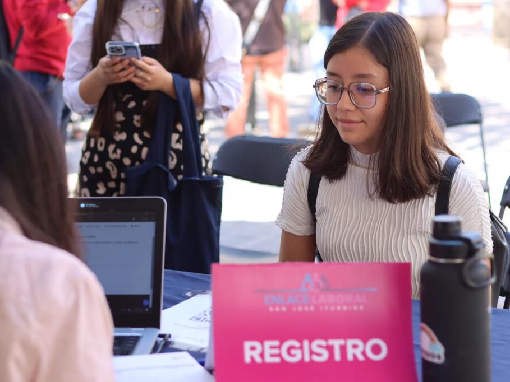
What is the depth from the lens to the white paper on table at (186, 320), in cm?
162.5
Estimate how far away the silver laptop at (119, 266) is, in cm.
155.9
